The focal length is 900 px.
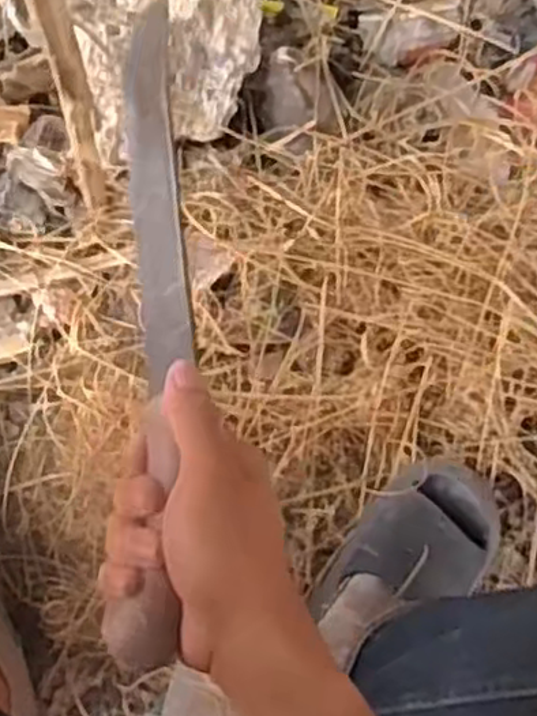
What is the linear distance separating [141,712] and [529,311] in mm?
554

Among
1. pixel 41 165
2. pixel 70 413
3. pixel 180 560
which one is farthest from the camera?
pixel 41 165

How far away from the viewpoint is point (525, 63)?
43.84 inches

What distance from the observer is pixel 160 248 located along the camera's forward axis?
49.1 cm

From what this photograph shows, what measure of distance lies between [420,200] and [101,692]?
61.5 centimetres

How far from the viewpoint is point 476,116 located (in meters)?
1.091

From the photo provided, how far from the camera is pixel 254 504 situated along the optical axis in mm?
389

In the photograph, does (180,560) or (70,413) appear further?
(70,413)

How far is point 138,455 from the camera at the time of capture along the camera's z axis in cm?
43.3

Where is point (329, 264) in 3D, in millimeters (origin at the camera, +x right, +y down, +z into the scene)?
(60, -97, 954)

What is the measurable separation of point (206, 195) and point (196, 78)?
132 mm

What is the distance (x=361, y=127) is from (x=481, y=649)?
613mm

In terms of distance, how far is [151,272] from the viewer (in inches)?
19.30

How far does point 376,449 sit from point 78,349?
310 millimetres

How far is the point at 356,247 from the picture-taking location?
0.989m

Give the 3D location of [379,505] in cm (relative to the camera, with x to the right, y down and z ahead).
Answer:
(10.1, 14.0, 86.9)

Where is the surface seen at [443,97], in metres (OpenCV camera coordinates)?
(0.201, -0.307, 1.097)

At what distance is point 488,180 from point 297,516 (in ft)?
1.468

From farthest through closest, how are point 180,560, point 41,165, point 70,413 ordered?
point 41,165 > point 70,413 > point 180,560

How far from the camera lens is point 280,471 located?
87.2 centimetres

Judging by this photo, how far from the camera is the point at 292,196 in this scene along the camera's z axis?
99.0 centimetres

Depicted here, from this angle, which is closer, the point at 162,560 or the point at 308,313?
the point at 162,560
